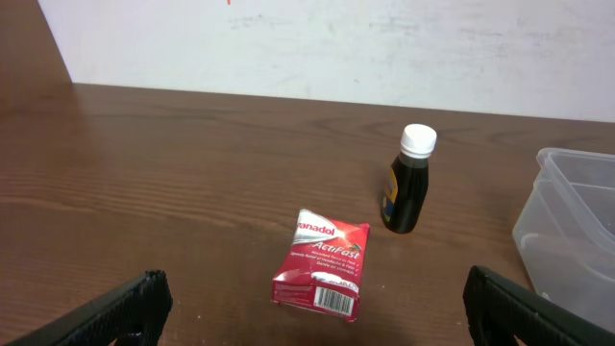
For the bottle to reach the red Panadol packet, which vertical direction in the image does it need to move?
down
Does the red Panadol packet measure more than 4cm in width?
Yes
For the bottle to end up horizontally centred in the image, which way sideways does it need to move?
left
